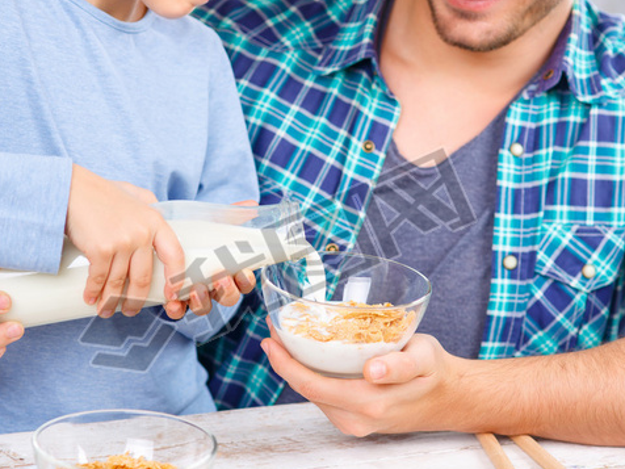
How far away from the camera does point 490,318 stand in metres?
1.54

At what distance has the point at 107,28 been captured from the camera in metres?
1.23

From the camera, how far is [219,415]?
3.80 feet

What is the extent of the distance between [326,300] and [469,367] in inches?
8.4

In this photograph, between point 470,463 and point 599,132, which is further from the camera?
point 599,132

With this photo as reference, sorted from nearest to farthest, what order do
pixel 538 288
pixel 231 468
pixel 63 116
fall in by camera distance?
pixel 231 468
pixel 63 116
pixel 538 288

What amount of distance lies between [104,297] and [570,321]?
896 mm

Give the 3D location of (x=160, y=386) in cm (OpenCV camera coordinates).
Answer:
(-22, 22, 129)

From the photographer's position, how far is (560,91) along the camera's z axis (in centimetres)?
162

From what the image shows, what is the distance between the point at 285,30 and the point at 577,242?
0.68 m

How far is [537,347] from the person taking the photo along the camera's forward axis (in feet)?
5.10

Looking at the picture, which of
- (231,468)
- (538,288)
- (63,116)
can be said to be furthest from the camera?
(538,288)

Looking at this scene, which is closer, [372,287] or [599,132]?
[372,287]

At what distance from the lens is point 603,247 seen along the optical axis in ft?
5.05

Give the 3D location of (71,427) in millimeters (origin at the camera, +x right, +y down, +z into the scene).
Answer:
(-250, 200, 907)

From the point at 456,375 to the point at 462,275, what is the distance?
0.42 metres

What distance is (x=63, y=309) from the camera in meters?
1.01

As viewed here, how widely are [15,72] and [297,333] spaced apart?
0.49 metres

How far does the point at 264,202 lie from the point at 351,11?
47 cm

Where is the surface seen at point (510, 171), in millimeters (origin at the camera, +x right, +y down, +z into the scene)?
(345, -110, 1573)

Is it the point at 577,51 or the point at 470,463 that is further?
the point at 577,51

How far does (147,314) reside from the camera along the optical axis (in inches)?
50.7

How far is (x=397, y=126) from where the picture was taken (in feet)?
5.40
